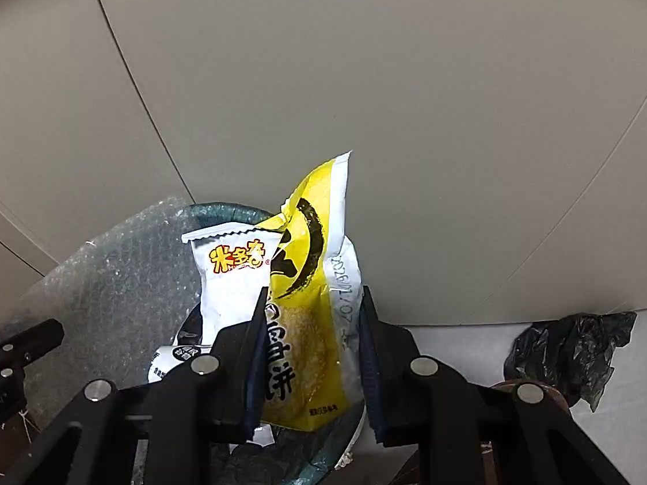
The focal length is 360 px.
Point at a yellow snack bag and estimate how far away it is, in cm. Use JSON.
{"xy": [314, 294], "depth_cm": 10.7}
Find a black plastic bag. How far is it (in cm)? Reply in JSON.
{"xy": [566, 354], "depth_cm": 54.1}
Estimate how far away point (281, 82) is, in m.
0.218
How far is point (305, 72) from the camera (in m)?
0.210
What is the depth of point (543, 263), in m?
0.394
